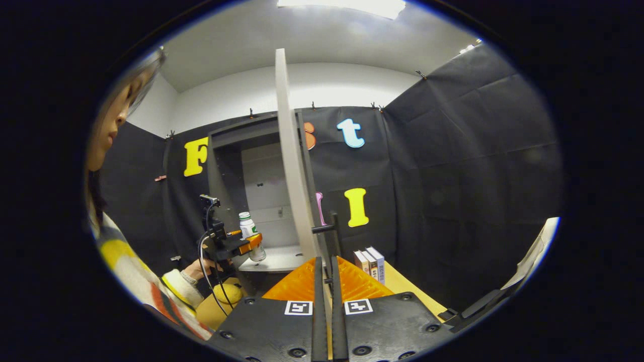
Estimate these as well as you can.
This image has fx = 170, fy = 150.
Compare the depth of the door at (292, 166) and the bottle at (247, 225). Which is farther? the bottle
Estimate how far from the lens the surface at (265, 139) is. 59.7 cm
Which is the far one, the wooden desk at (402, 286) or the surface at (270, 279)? the surface at (270, 279)
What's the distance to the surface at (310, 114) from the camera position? 107.4 cm
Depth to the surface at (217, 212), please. 46.9 cm
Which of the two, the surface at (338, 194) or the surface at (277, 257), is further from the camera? the surface at (338, 194)
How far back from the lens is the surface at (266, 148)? 76.5 cm
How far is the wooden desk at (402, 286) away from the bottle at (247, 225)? 68.9 cm
